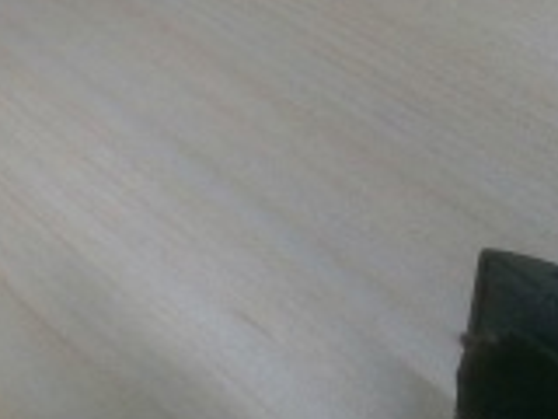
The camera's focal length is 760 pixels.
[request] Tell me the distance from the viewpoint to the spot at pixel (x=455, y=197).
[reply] 5.7 inches
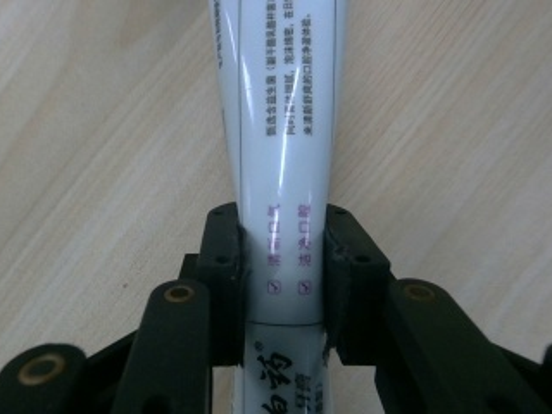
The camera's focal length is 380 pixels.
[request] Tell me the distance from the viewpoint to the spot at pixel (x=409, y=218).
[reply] 5.4 inches
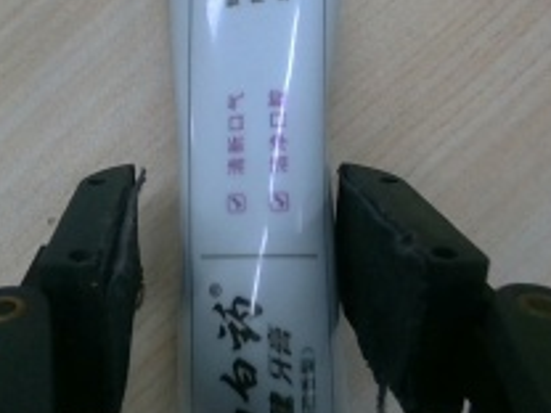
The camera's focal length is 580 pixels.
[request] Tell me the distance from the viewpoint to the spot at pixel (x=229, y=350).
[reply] 3.9 inches
